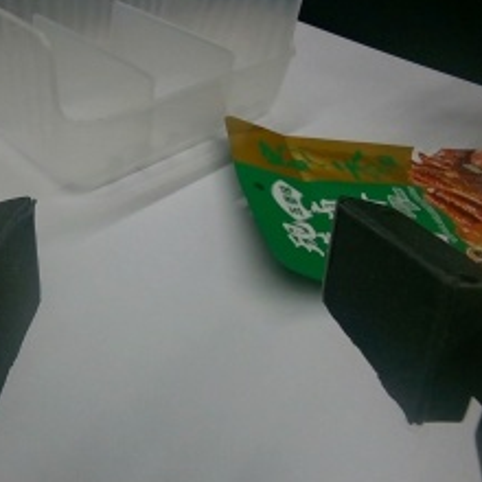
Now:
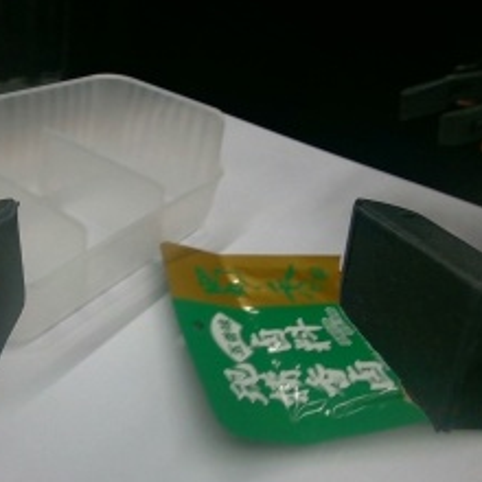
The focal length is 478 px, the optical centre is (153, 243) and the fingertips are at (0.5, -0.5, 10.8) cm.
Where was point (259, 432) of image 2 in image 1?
[314, 273]
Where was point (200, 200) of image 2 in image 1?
[269, 78]
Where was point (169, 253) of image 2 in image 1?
[234, 126]
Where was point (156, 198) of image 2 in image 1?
[225, 64]
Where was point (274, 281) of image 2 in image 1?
[340, 161]
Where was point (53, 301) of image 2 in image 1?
[117, 148]
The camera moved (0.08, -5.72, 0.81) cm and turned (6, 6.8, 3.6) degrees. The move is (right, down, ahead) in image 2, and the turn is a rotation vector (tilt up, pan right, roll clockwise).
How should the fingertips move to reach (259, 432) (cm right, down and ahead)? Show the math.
In image 1: (314, 273)
Lens distortion: small
With the camera's turn undone = (314, 273) rotated by (-6, -6.8, -3.6) degrees = (257, 314)
Shift in y = 314 - 432 = -118 px
Pixels from centre = 314 - 243 = 71 px
Depth = (focal length * move down - pixels from centre * move ahead) / shift = (478 * (-5.72) - 71 * 0.81) / (-118) = (-2734.16 - 57.51) / (-118) = -2791.67 / (-118) = 23.7 cm
Right of the camera = (x - centre x) * depth / focal length = (259 - 153) * 23.7 / 478 = 5.3 cm
Down from the camera = (y - centre y) * depth / focal length = (432 - 243) * 23.7 / 478 = 9.4 cm
From the fingertips = (right, down, depth) - fingertips = (5.3, 9.4, 23.7) - (0.5, -0.5, 10.8) = (4.8, 9.9, 12.9) cm
Would closing now pinch that exact spot? no
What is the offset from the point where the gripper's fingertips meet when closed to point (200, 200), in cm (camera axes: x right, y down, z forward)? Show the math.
In image 1: (269, 78)
Lens distortion: small
With the camera's turn undone = (269, 78) rotated by (-6, -6.8, -3.6) degrees = (199, 130)
Shift in y = 130 - 200 = -70 px
Pixels from centre = 130 - 243 = -113 px
Depth = (focal length * move down - pixels from centre * move ahead) / shift = (478 * (-5.72) - (-113) * 0.81) / (-70) = (-2734.16 - (-91.53)) / (-70) = -2642.63 / (-70) = 37.8 cm
Right of the camera = (x - centre x) * depth / focal length = (200 - 153) * 37.8 / 478 = 3.7 cm
Down from the camera = (y - centre y) * depth / focal length = (200 - 243) * 37.8 / 478 = -3.4 cm
From the fingertips = (right, down, depth) - fingertips = (3.7, -3.4, 37.8) - (0.5, -0.5, 10.8) = (3.2, -2.9, 27.0) cm
Would closing now pinch that exact spot? no
